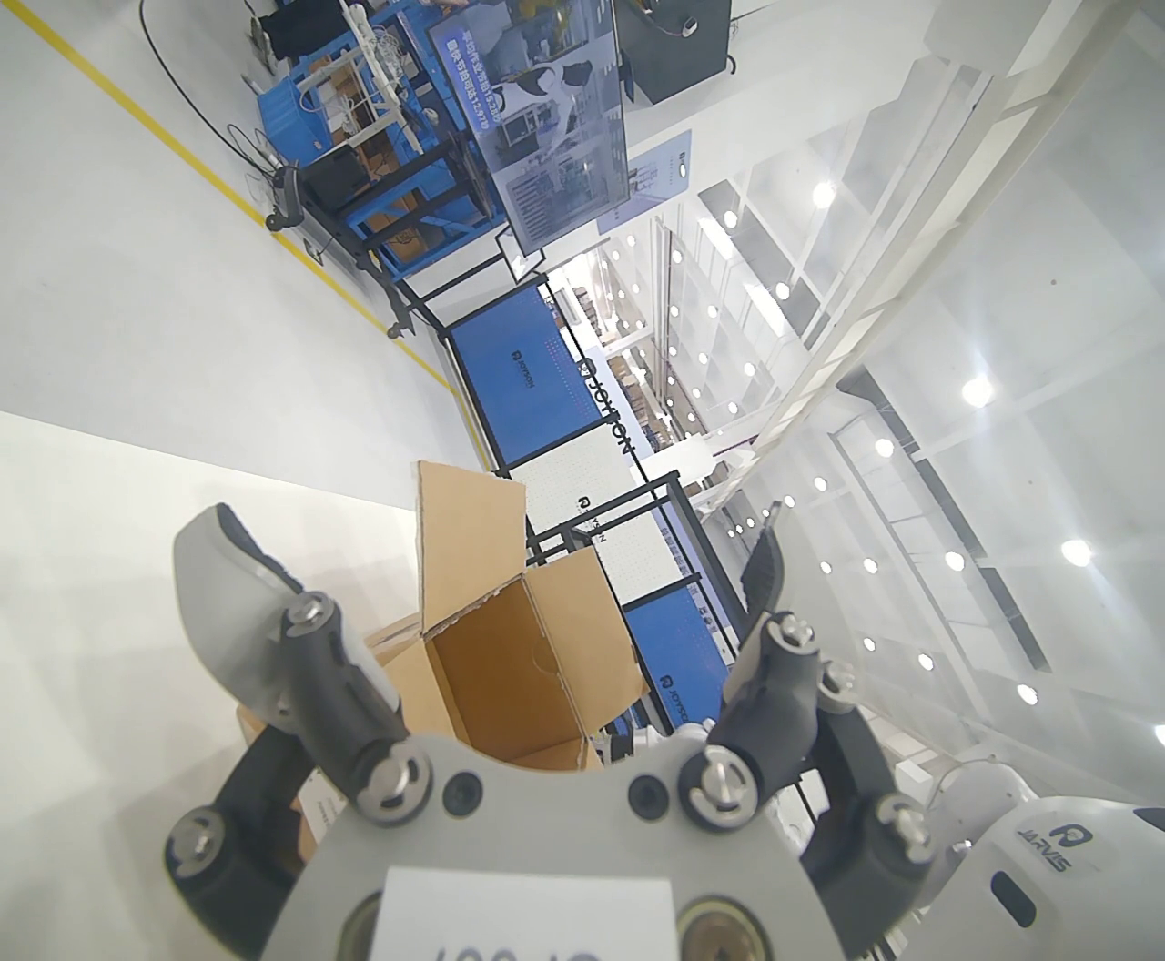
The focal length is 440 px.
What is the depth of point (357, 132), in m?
2.414
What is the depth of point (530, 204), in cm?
249.6
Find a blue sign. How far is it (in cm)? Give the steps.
Location: (528, 385)
Endpoints: (475, 395), (568, 351)
Size in pixels = √((568 - 475)² + (395 - 351)²) = 103 px
Real size ≈ 86.5 cm
Depth = focal length × real size / size in pixels = 440 × 86.5 / 103 = 369.5 cm
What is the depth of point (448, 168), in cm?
243.8
